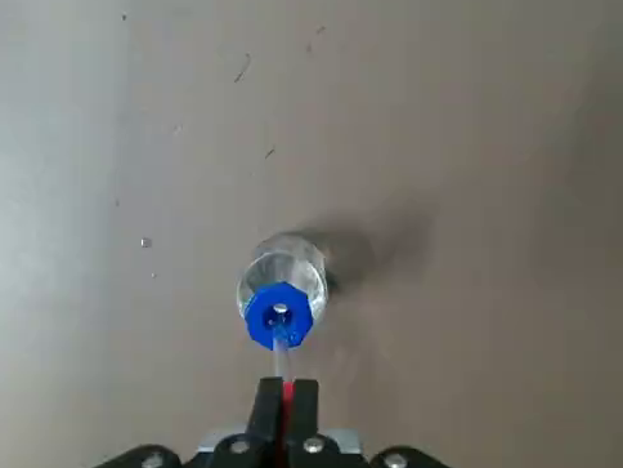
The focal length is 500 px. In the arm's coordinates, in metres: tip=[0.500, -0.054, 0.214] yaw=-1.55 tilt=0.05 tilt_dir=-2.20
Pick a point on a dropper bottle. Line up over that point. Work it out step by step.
Dropper bottle: at (281, 285)
Spot straight below the gripper: (295, 304)
Offset right in the picture ≈ -0.008 m
Offset up in the picture ≈ 0.009 m
Picture right, in the arm's axes = (cos(yaw), sin(yaw)) = (cos(-1.55), sin(-1.55)) = (0.021, -1.000)
Picture up, in the arm's axes = (-sin(yaw), cos(yaw)) = (1.000, 0.021)
Move = offset right × picture right + offset up × picture up = -0.008 × (0.021, -1.000) + 0.009 × (1.000, 0.021) = (0.009, 0.008) m
Target = tip + move = (0.500, -0.054) + (0.009, 0.008) = (0.509, -0.046) m
Distance to move = √(0.009² + 0.008²) = 0.012 m
Lined up to begin with (within 0.02 m)? 0.012 < 0.02, so yes
